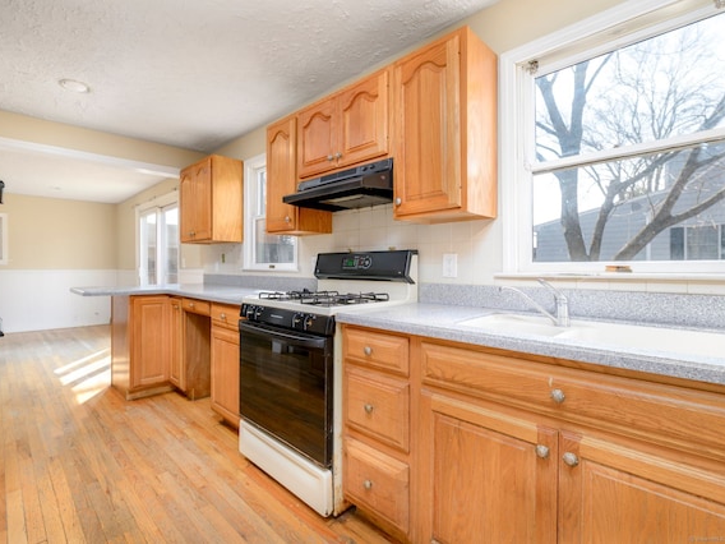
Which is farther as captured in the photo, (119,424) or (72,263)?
(72,263)

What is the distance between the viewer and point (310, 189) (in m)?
2.24

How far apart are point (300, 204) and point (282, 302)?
814 mm

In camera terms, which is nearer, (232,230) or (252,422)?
(252,422)

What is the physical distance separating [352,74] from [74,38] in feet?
5.45

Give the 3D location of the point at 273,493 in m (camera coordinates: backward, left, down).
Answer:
(-1.85, 0.45, 1.10)

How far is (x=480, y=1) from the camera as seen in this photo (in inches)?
73.9

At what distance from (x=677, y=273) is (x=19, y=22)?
3.33 m

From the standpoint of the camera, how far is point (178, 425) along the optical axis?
2580 millimetres

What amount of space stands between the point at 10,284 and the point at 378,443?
739cm

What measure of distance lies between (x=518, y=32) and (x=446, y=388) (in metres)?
1.69

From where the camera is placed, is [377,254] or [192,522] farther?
[377,254]

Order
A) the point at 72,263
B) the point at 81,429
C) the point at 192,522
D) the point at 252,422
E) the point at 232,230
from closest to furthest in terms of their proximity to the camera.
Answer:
1. the point at 192,522
2. the point at 252,422
3. the point at 81,429
4. the point at 232,230
5. the point at 72,263

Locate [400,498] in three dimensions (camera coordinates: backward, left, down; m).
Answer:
(-1.47, -0.14, 0.89)

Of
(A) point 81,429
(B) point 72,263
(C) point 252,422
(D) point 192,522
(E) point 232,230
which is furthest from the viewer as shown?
(B) point 72,263

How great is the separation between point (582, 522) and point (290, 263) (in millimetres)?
2627

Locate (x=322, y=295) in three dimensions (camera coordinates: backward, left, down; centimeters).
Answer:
(-222, 24, 14)

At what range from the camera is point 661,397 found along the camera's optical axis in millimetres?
916

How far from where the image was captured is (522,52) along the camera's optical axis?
179 cm

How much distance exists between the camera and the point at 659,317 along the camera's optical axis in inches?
56.3

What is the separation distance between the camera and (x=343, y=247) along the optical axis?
8.74ft

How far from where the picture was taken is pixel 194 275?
4457 millimetres

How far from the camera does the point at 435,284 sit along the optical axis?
2082mm
